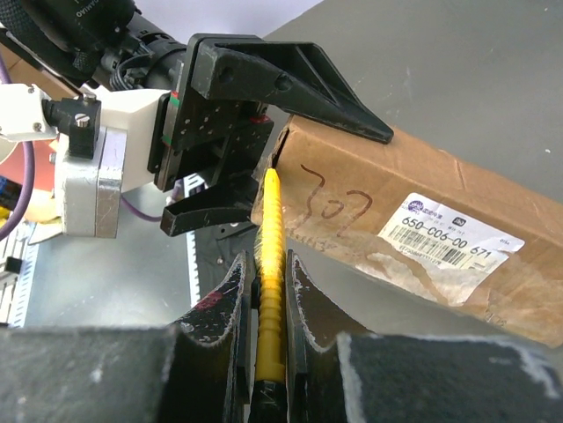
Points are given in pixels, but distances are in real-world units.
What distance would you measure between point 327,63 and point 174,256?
0.350 meters

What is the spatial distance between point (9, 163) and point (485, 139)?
65.4 cm

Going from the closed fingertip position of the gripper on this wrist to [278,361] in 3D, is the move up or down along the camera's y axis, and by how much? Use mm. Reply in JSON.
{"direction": "down", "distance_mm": 23}

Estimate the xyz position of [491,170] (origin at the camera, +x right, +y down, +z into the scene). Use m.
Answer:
(0.208, -0.043, 0.338)

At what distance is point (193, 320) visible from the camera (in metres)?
0.079

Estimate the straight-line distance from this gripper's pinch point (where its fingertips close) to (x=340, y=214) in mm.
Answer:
80

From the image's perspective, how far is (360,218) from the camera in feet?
0.701

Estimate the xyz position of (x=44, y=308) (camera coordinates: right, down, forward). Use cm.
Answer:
(-39.0, 15.5, 56.0)

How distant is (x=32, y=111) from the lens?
0.434 ft

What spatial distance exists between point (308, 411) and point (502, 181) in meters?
0.226

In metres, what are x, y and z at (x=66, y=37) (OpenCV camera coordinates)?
(-0.119, -0.098, 0.189)

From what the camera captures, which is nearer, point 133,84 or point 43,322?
point 133,84

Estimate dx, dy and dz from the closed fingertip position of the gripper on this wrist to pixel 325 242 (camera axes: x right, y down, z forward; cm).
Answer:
(3.3, -0.1, 8.1)

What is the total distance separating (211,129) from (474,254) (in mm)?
175

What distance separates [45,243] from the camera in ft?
2.087

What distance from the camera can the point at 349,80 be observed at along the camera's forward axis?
0.467 meters

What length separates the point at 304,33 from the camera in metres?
0.551

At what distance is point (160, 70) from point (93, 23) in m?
0.041

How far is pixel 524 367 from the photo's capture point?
32 mm

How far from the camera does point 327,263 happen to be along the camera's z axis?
0.377 m

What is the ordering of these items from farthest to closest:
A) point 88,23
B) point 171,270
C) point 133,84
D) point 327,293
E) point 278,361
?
point 171,270 → point 327,293 → point 133,84 → point 88,23 → point 278,361

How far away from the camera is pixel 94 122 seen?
14.2 cm

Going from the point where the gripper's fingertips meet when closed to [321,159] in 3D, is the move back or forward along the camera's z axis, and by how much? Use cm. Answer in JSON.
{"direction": "forward", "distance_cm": 4.6}

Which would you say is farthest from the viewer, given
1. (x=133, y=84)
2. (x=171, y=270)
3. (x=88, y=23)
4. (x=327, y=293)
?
(x=171, y=270)

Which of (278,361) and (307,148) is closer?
(278,361)

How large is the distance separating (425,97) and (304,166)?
28.0 cm

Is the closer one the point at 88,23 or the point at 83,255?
the point at 88,23
